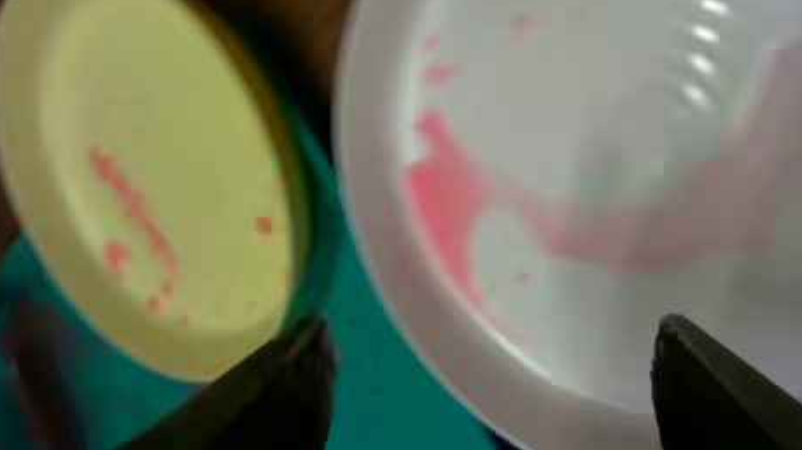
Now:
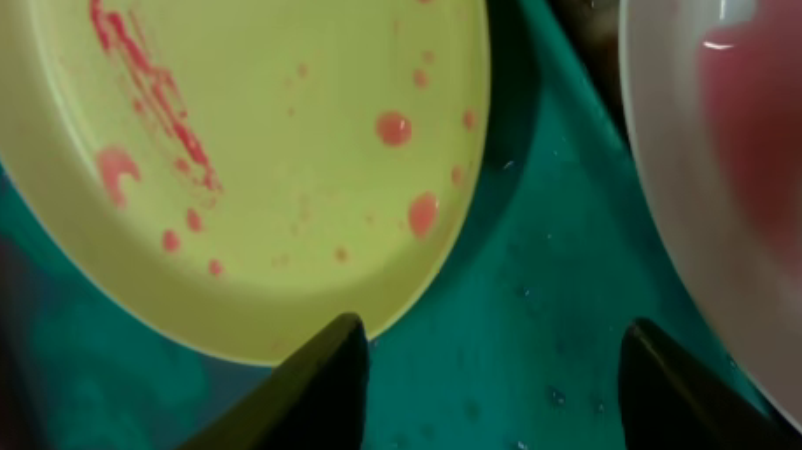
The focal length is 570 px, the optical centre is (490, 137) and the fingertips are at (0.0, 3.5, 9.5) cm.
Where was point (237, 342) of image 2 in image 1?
[202, 367]
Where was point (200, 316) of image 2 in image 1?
[175, 354]
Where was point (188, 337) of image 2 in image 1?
[167, 369]
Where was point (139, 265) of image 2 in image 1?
[137, 321]
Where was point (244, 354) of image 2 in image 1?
[200, 378]
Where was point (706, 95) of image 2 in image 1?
[414, 197]
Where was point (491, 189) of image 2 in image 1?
[324, 255]
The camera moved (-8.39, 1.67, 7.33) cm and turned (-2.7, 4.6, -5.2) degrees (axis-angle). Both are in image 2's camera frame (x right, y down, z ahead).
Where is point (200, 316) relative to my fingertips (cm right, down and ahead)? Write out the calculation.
Same point in image 1: (175, 354)
Lens distortion: small
Without the rotation = (175, 354) rotated by (2.7, -4.6, 5.2) degrees = (100, 302)
Disparity in x = 100 - 200 = -100 px
Pixels from centre = 100 - 490 = -390 px
Depth = (focal length × move right - pixels from centre × move ahead) / disparity = (570 × (-8.39) - (-390) × 7.33) / (-100) = (-4782.3 - (-2858.7)) / (-100) = -1923.6 / (-100) = 19.2 cm
Right of the camera = (x - centre x) × depth / focal length = (200 - 490) × 19.2 / 570 = -9.8 cm
Down from the camera = (y - centre y) × depth / focal length = (316 - 137) × 19.2 / 570 = 6.0 cm
From the fingertips = (right, down, depth) - fingertips = (-9.8, 6.0, 19.2) - (0.0, 3.5, 9.5) = (-9.8, 2.5, 9.7) cm
Between the fingers? no
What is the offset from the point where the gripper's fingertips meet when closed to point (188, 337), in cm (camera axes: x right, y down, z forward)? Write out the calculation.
Same point in image 1: (167, 369)
Lens distortion: small
Without the rotation = (167, 369) rotated by (2.7, -4.6, 5.2) degrees = (90, 316)
Disparity in x = 90 - 188 = -98 px
Pixels from centre = 90 - 490 = -400 px
Depth = (focal length × move right - pixels from centre × move ahead) / disparity = (570 × (-8.39) - (-400) × 7.33) / (-98) = (-4782.3 - (-2932)) / (-98) = -1850.3 / (-98) = 18.9 cm
Right of the camera = (x - centre x) × depth / focal length = (188 - 490) × 18.9 / 570 = -10.0 cm
Down from the camera = (y - centre y) × depth / focal length = (337 - 137) × 18.9 / 570 = 6.6 cm
From the fingertips = (right, down, depth) - fingertips = (-10.0, 6.6, 18.9) - (0.0, 3.5, 9.5) = (-10.0, 3.1, 9.4) cm
Between the fingers? no
